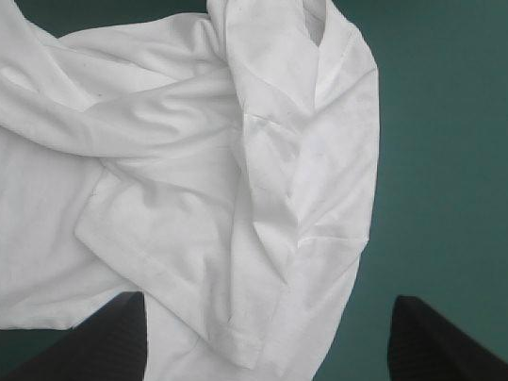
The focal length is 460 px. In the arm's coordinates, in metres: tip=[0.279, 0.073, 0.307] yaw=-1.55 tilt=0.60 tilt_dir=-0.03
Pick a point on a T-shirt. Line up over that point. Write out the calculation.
T-shirt: at (246, 206)
Spot straight below the gripper: (253, 320)
Gap right in the image ~ -0.007 m
Gap up in the image ~ 0.084 m
Image right, in the arm's axes = (cos(yaw), sin(yaw)) = (cos(-1.55), sin(-1.55)) = (0.021, -1.000)
Image up, in the arm's axes = (-sin(yaw), cos(yaw)) = (1.000, 0.021)
Move = gap right * image right + gap up * image up = -0.007 * (0.021, -1.000) + 0.084 * (1.000, 0.021) = (0.084, 0.009) m
New position = tip + move = (0.279, 0.073) + (0.084, 0.009) = (0.363, 0.082) m
Length of the move = sqrt(0.084**2 + 0.009**2) = 0.084 m
Already lined up (within 0.02 m)? 0.084 >= 0.02, so no
